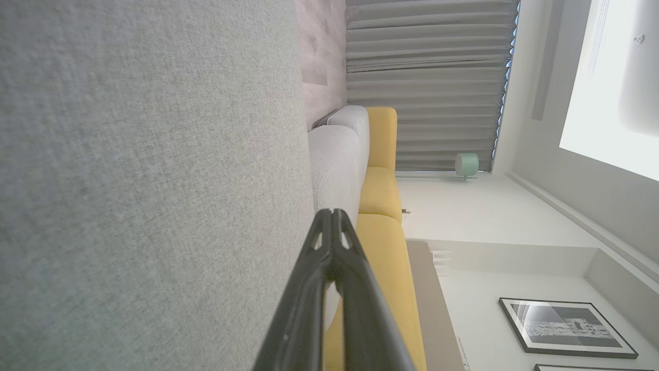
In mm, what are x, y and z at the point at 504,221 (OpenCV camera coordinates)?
(1434, 183, 2046)

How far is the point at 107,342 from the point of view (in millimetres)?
120

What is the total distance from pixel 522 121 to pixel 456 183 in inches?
40.77

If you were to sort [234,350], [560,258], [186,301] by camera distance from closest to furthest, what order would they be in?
1. [186,301]
2. [234,350]
3. [560,258]

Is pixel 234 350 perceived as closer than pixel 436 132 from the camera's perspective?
Yes

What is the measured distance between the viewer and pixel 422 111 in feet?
11.49

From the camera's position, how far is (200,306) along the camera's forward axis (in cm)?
18.9

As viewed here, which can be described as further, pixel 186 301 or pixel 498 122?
pixel 498 122

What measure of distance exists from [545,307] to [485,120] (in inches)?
108.24

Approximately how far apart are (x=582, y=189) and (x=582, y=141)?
1.338ft

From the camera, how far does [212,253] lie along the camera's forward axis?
0.20 metres

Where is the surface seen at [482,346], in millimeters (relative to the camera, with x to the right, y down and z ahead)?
(846, 816, 1367)

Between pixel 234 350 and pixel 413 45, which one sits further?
pixel 413 45

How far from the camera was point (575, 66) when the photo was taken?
212.7 cm

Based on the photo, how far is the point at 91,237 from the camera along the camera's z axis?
113 mm

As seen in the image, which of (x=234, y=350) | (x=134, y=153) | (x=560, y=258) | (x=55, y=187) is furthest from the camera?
(x=560, y=258)

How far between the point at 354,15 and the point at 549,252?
3.23 metres

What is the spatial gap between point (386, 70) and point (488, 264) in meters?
2.66

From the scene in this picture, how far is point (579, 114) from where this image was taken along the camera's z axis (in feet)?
6.81

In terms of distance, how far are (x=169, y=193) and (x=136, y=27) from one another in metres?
0.10

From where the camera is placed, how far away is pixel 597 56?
6.267 ft

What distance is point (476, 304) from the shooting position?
1632mm

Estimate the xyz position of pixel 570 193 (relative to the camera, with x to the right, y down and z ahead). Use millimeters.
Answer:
(2142, -57, 2167)
